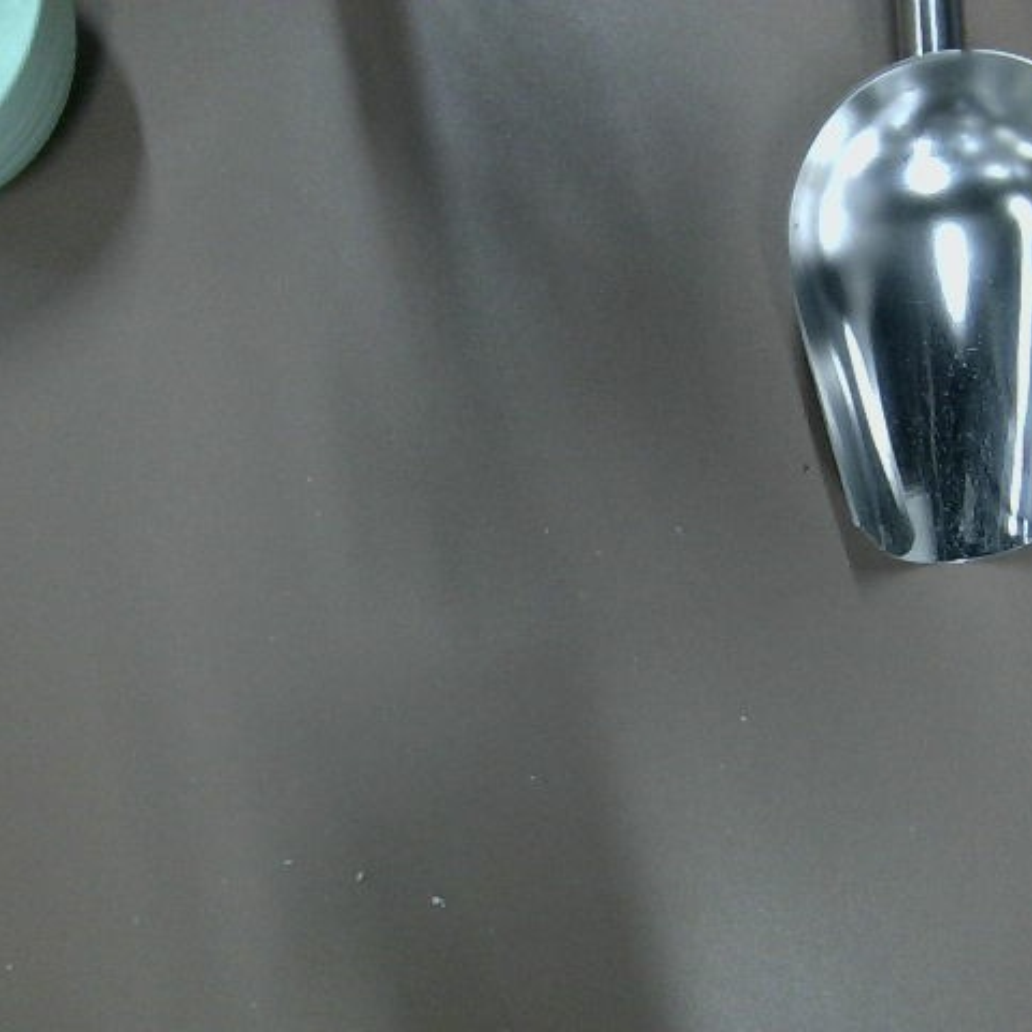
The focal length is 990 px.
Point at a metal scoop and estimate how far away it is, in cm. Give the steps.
Location: (957, 220)
Opposite edges: (918, 562), (977, 51)
Span in the image = √((977 − 918)² + (562 − 51)²) = 514 px
True span ≈ 14.7 cm
Depth = focal length × true span ÷ span in the image = 990 × 14.7 ÷ 514 = 28.3 cm
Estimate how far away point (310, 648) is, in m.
0.330
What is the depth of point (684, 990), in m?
0.310
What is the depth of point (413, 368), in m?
0.335
